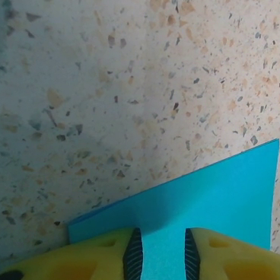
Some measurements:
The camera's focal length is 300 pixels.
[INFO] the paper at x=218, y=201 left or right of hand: right
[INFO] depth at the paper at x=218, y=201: 0.114 metres
